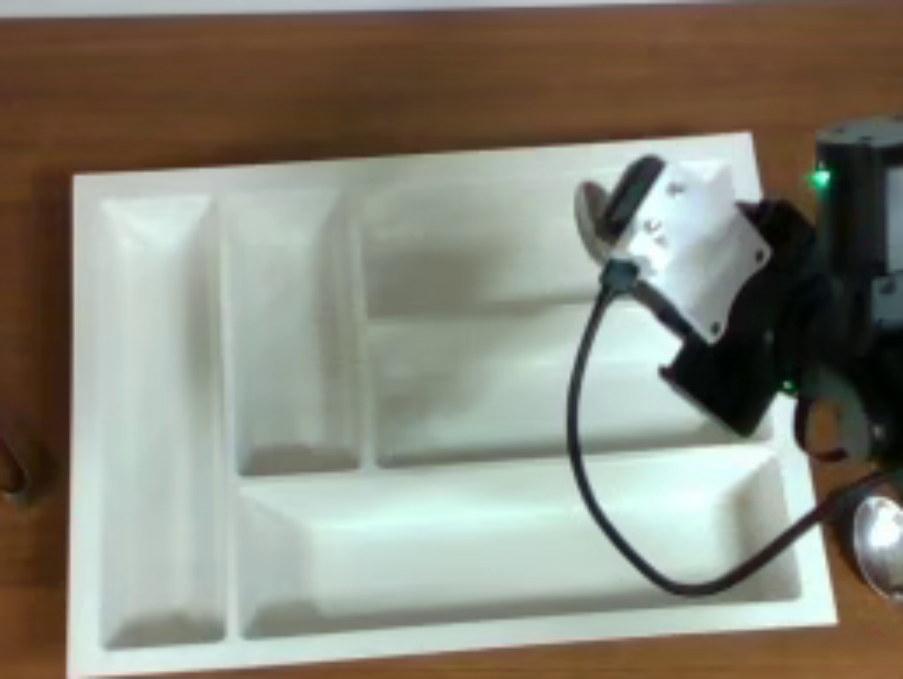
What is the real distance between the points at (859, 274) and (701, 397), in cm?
11.6
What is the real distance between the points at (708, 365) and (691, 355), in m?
0.013
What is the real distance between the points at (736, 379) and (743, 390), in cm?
0.8
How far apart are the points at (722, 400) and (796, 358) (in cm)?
6.0
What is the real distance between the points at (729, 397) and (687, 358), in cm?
3.5
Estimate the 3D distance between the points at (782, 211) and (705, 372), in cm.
8.5
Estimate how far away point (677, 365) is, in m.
0.754
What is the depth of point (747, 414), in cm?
78.2
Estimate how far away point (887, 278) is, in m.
0.647
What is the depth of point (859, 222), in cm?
66.1
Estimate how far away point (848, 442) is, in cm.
64.7
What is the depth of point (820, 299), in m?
0.719
